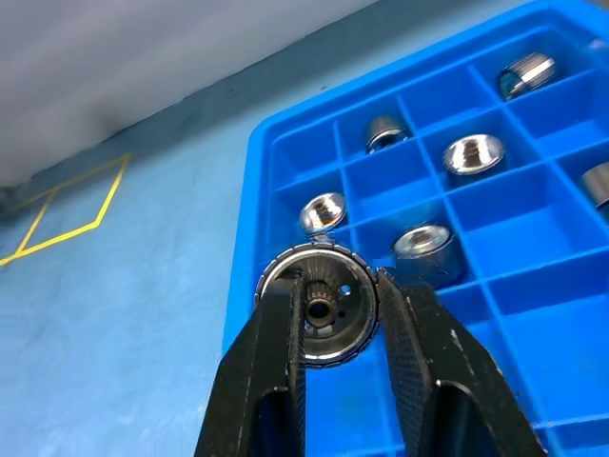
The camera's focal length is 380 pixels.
camera-nearest of pixel (208, 149) and the ringed roller seen at (319, 307): the ringed roller seen at (319, 307)
pixel (147, 108) distance to camera: 62.3cm
nearest to cam (pixel (136, 268)|pixel (211, 123)): pixel (136, 268)
closer: pixel (201, 118) or pixel (401, 144): pixel (401, 144)
